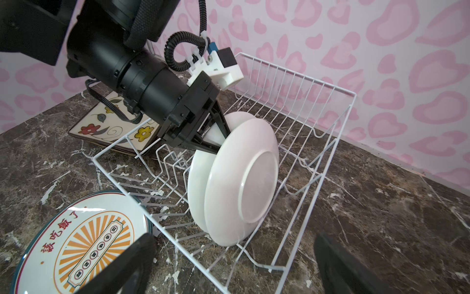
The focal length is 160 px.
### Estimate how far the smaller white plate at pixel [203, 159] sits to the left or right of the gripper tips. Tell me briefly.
About 4.1 cm left.

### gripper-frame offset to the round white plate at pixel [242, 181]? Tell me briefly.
It's 1.1 cm right, 4.7 cm down and 11.5 cm forward.

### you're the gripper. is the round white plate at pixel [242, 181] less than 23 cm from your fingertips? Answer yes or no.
Yes

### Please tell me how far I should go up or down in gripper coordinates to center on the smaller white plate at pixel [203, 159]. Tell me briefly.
Go 2.1 cm down.

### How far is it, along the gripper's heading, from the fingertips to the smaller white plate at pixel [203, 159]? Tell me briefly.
That'd be 12.2 cm.

